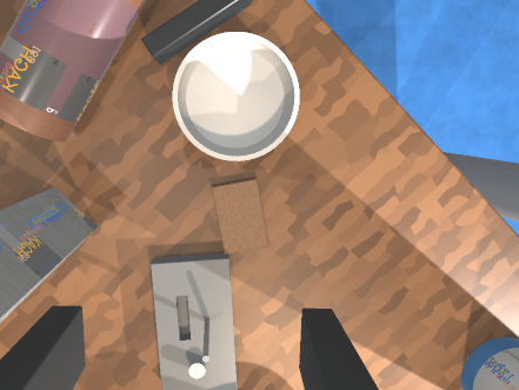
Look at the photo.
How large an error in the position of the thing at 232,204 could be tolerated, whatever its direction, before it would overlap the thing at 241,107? 1.8 cm
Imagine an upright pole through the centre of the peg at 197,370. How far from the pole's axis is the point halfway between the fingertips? 12.5 cm
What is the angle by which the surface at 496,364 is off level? 90 deg
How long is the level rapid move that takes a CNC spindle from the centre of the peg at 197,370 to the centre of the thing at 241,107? 20.2 cm
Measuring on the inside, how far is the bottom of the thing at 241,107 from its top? 1.5 cm
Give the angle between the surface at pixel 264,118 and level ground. 0 deg
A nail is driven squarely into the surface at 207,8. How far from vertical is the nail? 0 deg
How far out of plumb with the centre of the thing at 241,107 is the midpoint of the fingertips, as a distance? 7.8 cm
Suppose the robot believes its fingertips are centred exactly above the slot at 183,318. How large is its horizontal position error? 9.0 cm
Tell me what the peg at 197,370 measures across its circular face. 1.2 cm
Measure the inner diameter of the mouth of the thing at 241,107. 8.1 cm
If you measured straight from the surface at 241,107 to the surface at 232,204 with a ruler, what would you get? 7.2 cm
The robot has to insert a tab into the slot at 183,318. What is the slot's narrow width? 0.9 cm
